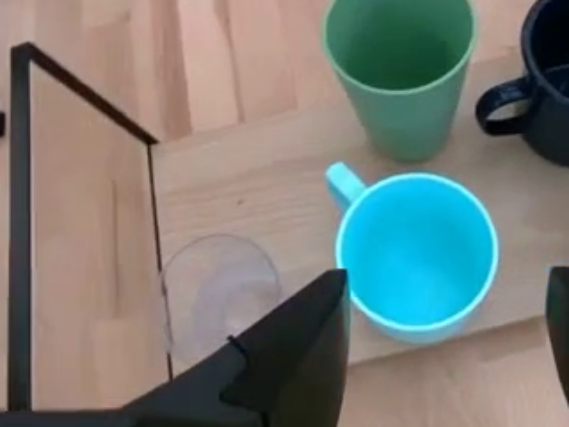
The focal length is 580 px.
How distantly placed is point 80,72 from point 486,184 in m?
0.39

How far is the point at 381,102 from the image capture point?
30.6 centimetres

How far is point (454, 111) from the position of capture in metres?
0.35

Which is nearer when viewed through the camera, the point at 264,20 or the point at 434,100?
the point at 434,100

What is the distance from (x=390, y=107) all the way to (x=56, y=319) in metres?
0.32

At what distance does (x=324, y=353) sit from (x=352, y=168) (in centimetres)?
34.3

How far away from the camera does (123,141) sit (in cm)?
52.9

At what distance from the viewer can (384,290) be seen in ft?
1.24

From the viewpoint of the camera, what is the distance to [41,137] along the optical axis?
551 millimetres

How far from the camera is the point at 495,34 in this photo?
474mm

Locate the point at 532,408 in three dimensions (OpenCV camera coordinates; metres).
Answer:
(0.170, 0.135, 0.375)

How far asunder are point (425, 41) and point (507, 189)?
0.12m

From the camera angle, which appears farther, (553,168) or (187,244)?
(187,244)

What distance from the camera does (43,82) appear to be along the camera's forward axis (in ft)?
1.17

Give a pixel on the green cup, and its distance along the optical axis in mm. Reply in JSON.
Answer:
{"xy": [399, 34], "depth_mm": 359}

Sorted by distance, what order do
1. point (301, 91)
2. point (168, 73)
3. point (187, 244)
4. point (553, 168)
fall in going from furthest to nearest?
point (168, 73) → point (301, 91) → point (187, 244) → point (553, 168)

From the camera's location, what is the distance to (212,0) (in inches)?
22.02

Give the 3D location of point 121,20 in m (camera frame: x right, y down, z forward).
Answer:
(-0.152, -0.185, 0.577)
